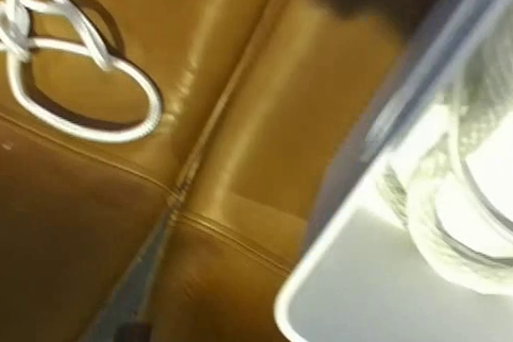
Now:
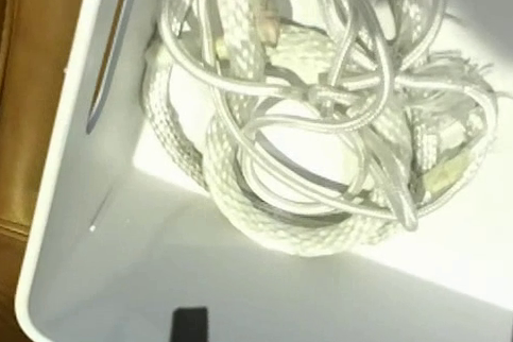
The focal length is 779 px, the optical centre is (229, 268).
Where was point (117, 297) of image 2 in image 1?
[341, 305]
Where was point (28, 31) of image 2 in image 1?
[277, 47]
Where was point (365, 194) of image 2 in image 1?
out of view
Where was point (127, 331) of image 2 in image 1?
[356, 338]
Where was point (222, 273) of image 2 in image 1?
[416, 297]
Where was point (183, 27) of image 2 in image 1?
hidden
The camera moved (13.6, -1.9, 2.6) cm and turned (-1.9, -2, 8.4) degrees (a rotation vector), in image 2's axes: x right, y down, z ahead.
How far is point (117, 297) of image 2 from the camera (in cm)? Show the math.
Same point in image 1: (341, 305)
Lens distortion: small
Without the rotation = (341, 305) rotated by (1.9, 2, -8.4) degrees = (371, 261)
Shift in x = 371 − 117 = 254 px
Pixels from centre = 371 − 229 = 142 px
Depth = (focal length × move right − pixels from centre × move ahead) ÷ shift = (779 × 13.6 − 142 × 2.6) ÷ 254 = (10594.4 − 369.2) ÷ 254 = 10225.2 ÷ 254 = 40.3 cm
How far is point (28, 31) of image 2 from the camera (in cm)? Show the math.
Same point in image 1: (277, 47)
Lens distortion: small
Without the rotation = (277, 47) rotated by (1.9, 2, -8.4) degrees = (270, 12)
Shift in x = 270 − 28 = 242 px
Pixels from centre = 270 − 229 = 41 px
Depth = (focal length × move right − pixels from centre × move ahead) ÷ shift = (779 × 13.6 − 41 × 2.6) ÷ 242 = (10594.4 − 106.6) ÷ 242 = 10487.8 ÷ 242 = 43.3 cm
